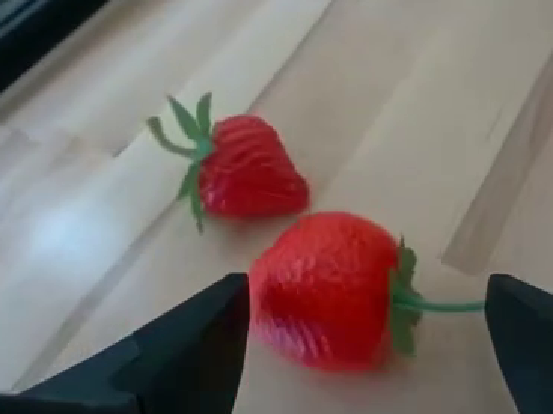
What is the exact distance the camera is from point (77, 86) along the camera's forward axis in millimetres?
236

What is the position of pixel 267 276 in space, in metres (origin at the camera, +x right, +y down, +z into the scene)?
(-0.002, 0.016, 0.115)

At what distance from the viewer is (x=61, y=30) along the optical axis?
10.41 inches

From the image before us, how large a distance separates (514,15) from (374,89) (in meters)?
0.06

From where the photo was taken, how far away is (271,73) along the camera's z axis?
0.20 m

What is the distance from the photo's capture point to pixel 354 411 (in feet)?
0.38

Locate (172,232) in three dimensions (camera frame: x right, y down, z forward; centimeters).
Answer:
(-3.4, 0.9, 16.7)

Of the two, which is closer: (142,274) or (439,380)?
(439,380)

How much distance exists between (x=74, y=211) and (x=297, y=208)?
0.09 meters

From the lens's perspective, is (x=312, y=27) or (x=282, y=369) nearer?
(x=282, y=369)

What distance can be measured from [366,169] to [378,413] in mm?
76

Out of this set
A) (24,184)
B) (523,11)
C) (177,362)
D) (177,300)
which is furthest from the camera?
(24,184)

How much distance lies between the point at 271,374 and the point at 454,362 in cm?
4.7

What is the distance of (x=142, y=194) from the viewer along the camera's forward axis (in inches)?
7.12

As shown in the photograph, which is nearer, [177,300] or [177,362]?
[177,362]

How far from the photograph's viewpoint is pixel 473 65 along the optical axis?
17.1 centimetres

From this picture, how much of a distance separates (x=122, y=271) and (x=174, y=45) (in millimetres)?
119

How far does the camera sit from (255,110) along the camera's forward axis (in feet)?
0.62

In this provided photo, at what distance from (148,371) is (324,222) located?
64mm

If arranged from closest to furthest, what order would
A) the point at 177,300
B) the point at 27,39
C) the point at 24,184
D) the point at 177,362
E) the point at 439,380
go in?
the point at 177,362 → the point at 439,380 → the point at 177,300 → the point at 24,184 → the point at 27,39

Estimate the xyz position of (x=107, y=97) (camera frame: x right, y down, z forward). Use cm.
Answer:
(-7.4, -4.9, 22.4)

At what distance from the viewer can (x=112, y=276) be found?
164mm

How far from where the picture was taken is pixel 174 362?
0.07 metres
